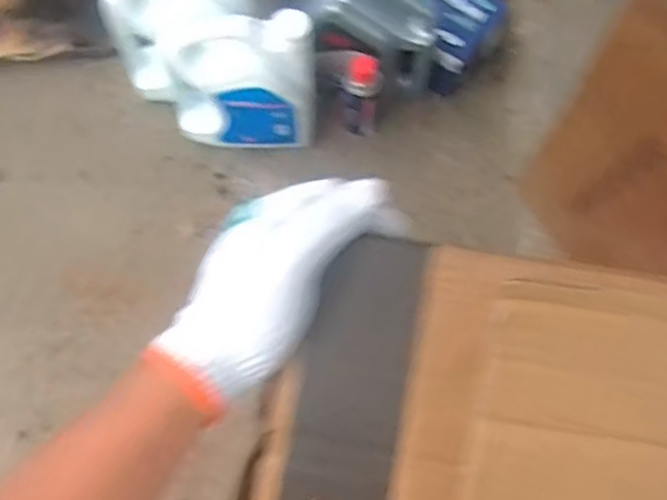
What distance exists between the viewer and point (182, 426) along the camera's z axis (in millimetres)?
350

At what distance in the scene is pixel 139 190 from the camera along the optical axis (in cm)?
119.7

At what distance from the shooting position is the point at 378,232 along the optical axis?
1.236 ft

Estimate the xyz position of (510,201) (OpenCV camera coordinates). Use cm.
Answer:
(30.1, -8.2, 115.9)

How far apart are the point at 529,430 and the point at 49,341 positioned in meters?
0.976

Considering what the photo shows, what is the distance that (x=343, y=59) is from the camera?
3.586 feet

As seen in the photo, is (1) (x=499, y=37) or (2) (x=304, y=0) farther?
(1) (x=499, y=37)

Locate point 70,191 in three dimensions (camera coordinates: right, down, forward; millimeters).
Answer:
(-450, -100, 1201)

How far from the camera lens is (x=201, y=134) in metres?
1.172

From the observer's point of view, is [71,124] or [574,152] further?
[71,124]

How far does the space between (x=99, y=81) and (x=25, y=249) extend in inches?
12.82

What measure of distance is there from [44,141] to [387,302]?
3.389ft

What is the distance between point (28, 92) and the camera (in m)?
1.243

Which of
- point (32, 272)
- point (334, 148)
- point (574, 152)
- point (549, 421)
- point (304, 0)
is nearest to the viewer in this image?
point (549, 421)

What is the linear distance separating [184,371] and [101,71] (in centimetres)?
104.9

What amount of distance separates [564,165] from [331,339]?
18.94 inches

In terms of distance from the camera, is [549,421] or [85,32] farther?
[85,32]

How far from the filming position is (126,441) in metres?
0.328

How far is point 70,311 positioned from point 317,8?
622 millimetres

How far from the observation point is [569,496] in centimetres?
33.7

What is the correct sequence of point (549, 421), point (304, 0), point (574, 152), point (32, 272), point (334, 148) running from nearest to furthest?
point (549, 421)
point (574, 152)
point (304, 0)
point (32, 272)
point (334, 148)

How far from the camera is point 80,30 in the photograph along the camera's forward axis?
1.246 meters

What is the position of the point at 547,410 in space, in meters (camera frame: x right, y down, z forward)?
(0.104, 0.078, 0.329)
